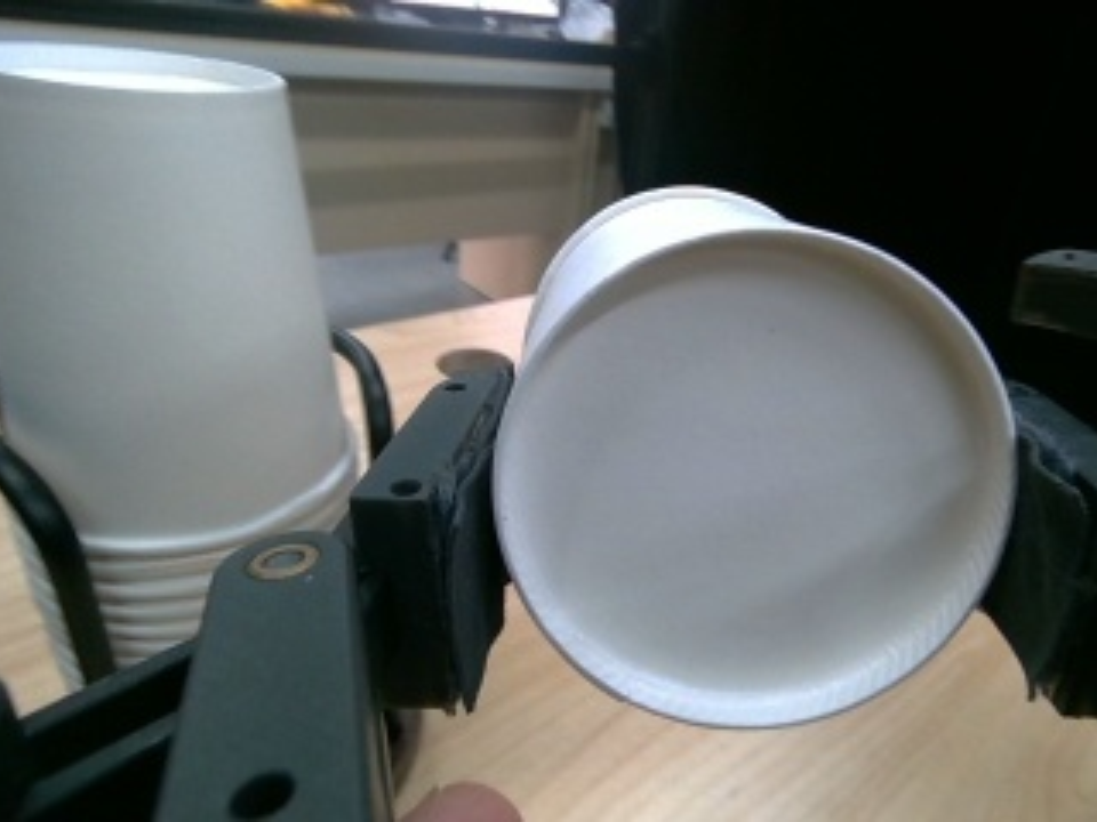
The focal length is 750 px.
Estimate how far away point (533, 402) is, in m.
0.086
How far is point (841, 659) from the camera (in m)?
0.092
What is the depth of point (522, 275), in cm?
215.0
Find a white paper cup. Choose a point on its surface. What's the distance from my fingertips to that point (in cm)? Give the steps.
Where the fingertips would meet: pixel (717, 424), depth ≈ 11.2 cm
White paper cup: pixel (755, 450), depth ≈ 9.0 cm
Forward = object depth - fingertip depth = 9.0 - 11.2 = -2.2 cm
Right of the fingertips ≈ 0.3 cm
Down from the fingertips ≈ 0.3 cm
Total distance = sqrt(forward^2 + right^2 + down^2) = sqrt((-2.2)^2 + 0.3^2 + 0.3^2) = 2.2 cm
